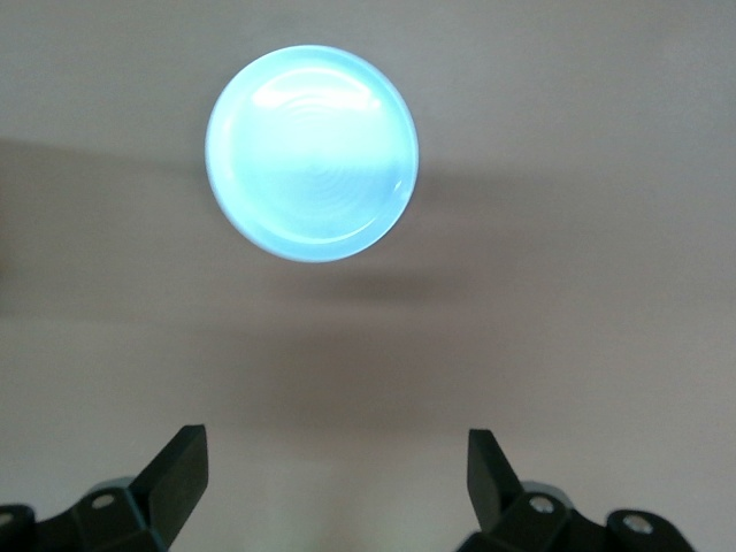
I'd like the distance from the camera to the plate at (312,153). 407 millimetres.
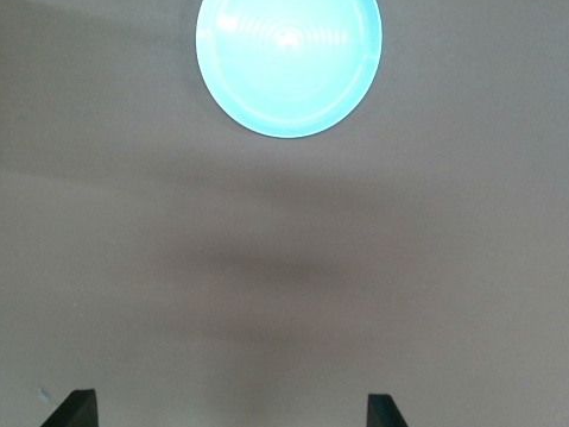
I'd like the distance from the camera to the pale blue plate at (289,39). 480 millimetres.
